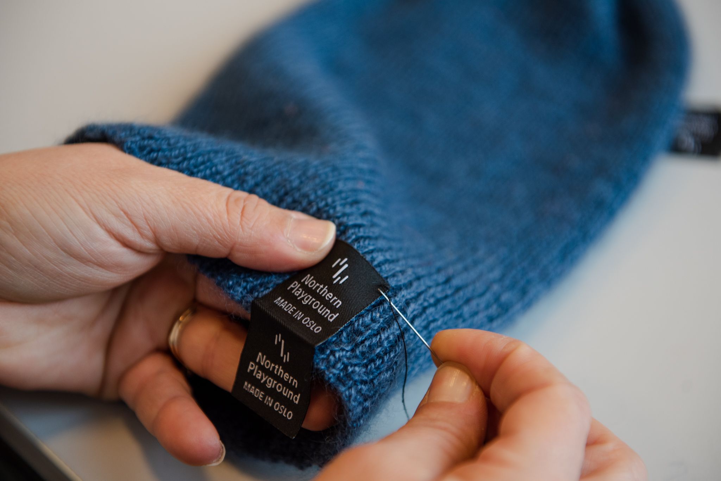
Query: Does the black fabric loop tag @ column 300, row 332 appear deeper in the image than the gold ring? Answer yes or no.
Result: No
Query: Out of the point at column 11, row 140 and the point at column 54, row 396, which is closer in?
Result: The point at column 54, row 396
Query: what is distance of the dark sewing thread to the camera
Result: 16.9 centimeters
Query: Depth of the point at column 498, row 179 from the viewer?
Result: 25.4 centimeters
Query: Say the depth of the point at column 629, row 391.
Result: 19.5 centimeters
